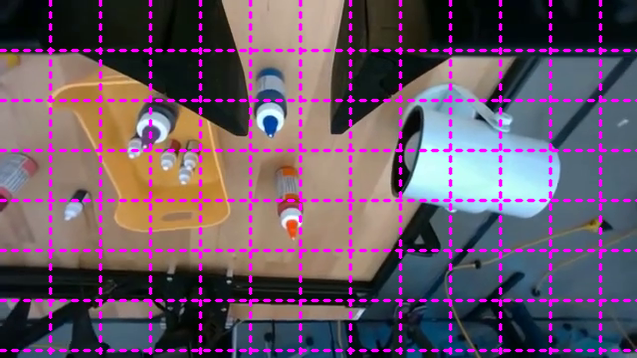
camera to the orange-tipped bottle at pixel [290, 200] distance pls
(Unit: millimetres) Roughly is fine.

~426 mm

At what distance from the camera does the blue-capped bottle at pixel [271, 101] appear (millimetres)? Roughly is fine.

~318 mm

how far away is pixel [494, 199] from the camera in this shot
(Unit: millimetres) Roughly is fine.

~336 mm

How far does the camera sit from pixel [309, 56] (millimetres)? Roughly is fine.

~375 mm

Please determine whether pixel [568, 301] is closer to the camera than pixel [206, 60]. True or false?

false

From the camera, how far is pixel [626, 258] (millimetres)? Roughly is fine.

~2624 mm

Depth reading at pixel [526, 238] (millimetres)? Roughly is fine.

~2278 mm

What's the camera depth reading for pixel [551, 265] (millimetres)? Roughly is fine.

~2581 mm

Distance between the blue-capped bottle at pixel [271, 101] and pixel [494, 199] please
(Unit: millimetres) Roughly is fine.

~251 mm

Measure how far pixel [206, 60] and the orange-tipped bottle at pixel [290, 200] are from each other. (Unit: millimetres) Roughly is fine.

~355 mm

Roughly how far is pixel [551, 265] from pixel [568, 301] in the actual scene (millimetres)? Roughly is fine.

~885 mm

